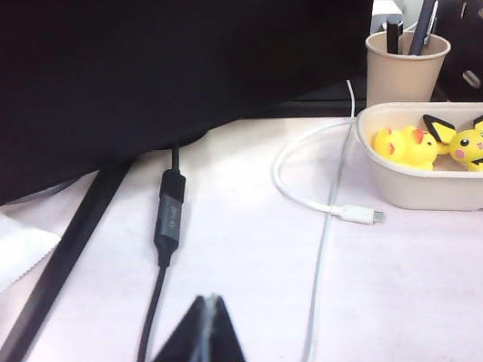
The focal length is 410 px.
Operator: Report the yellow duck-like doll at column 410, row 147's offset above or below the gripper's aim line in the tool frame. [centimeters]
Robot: The gripper should go 9.1 centimeters down.
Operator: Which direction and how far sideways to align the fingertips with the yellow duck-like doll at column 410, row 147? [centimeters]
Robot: Close to 14.0 centimeters to the right.
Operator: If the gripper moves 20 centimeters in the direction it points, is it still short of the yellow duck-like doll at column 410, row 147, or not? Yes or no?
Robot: yes
